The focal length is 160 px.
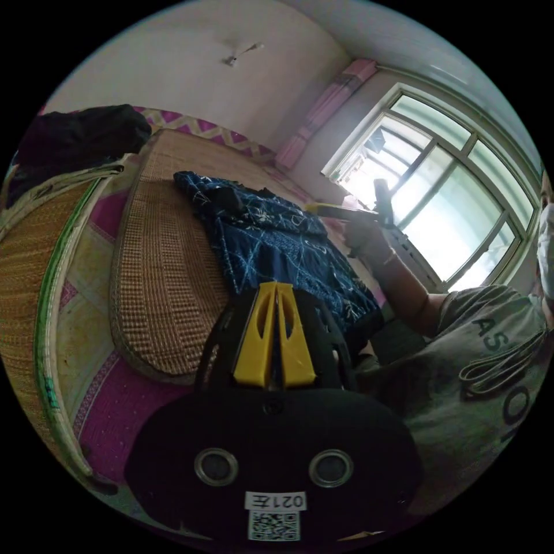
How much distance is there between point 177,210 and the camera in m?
0.350

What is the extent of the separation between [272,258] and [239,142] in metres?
2.301

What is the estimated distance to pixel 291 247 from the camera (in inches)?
20.69

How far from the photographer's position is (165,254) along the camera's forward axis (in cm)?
25.9

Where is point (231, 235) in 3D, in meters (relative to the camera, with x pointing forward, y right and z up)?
(0.395, -0.126, 0.121)

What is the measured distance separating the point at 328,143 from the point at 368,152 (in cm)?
53.4

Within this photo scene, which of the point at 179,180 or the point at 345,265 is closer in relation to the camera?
the point at 179,180

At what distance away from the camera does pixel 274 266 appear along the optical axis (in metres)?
0.409

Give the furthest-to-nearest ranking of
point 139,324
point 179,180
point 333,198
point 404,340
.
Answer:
point 333,198 > point 404,340 > point 179,180 > point 139,324

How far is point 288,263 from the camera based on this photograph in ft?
1.503

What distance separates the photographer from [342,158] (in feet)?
5.348

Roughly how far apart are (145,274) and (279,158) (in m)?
2.484

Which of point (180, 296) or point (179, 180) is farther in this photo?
point (179, 180)

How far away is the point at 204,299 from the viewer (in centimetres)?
25.8

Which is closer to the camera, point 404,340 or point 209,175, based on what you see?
point 209,175

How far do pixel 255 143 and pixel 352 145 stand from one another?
4.322 feet

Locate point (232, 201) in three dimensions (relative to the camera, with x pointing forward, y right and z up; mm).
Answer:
(460, -151, 253)

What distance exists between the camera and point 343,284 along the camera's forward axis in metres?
0.567

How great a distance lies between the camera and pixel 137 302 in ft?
0.588

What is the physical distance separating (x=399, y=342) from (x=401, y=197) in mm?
1533

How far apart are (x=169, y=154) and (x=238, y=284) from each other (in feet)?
2.780

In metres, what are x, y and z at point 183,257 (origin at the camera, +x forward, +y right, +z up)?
(0.281, -0.190, 0.048)

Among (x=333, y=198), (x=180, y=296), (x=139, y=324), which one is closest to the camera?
(x=139, y=324)
